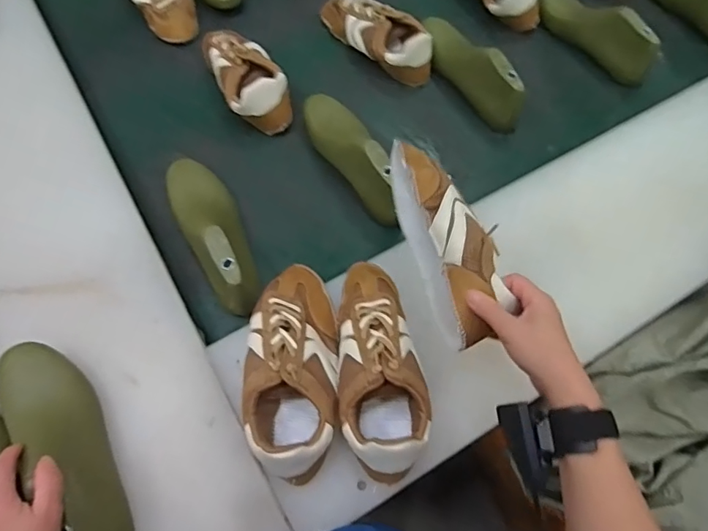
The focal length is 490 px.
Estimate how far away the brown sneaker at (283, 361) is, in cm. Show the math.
Edges: (296, 264), (290, 483)
Real size parallel to the image plane ≈ 23.8 cm
Size in the image = √((296 - 290)² + (483 - 264)²) = 219 px
Depth = focal length · real size / size in the image = 490 · 23.8 / 219 = 53.3 cm
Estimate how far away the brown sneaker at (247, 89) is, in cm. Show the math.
Edges: (225, 29), (277, 134)
Real size parallel to the image plane ≈ 18.5 cm
Size in the image = √((277 - 225)² + (134 - 29)²) = 117 px
Depth = focal length · real size / size in the image = 490 · 18.5 / 117 = 77.5 cm
